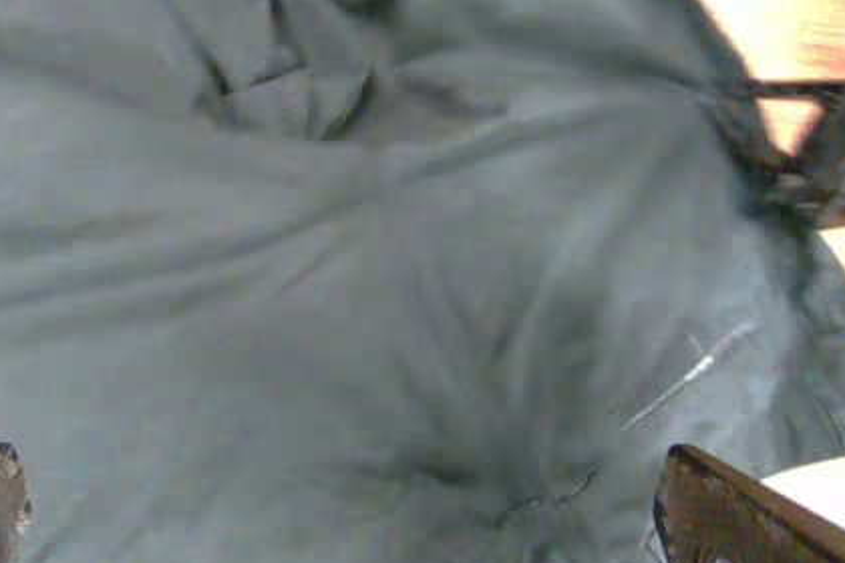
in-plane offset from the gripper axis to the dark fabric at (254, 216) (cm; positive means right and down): [-4.0, 3.9]
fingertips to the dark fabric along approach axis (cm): 18.7
